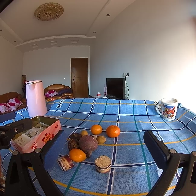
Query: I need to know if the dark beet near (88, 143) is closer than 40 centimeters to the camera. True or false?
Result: true
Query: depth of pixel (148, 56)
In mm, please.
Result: 1224 millimeters from the camera.
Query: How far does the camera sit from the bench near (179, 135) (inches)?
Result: It's about 8.6 inches away.
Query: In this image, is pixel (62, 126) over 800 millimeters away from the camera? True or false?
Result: false
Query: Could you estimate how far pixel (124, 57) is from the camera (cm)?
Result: Looks like 184.7 centimeters.
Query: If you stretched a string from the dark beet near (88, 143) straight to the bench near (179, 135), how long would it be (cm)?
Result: Looks like 32.2 centimeters.
